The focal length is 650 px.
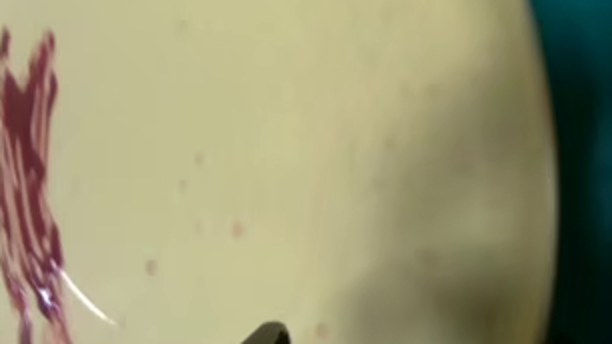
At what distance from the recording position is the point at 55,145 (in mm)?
159

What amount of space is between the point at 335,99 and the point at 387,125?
11 millimetres

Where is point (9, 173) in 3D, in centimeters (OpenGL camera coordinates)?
(-7.0, 0.0, -16.9)

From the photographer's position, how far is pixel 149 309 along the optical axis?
0.482ft

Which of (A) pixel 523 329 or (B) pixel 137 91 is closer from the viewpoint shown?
(A) pixel 523 329

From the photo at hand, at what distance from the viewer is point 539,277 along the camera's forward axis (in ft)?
0.329

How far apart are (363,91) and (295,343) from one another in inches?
1.95

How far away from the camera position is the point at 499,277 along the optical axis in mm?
104

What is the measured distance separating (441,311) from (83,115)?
9.2cm

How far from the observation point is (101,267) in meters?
0.154

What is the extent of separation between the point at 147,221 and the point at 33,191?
0.037 metres

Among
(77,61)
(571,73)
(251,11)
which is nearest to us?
(571,73)

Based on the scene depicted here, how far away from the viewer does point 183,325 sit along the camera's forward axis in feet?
0.465

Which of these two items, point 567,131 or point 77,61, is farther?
point 77,61

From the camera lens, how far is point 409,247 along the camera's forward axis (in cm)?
11.2

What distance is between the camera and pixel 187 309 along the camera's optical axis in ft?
0.462

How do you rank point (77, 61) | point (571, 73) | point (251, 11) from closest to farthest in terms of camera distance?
point (571, 73), point (251, 11), point (77, 61)

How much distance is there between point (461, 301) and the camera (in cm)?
10.8

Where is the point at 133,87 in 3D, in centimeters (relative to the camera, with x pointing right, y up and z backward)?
(-3.6, 1.8, -14.4)

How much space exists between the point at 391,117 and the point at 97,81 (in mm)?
72

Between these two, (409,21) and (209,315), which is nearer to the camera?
(409,21)

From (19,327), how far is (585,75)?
14.4cm

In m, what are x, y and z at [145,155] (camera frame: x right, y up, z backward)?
(-0.033, 0.004, -0.144)
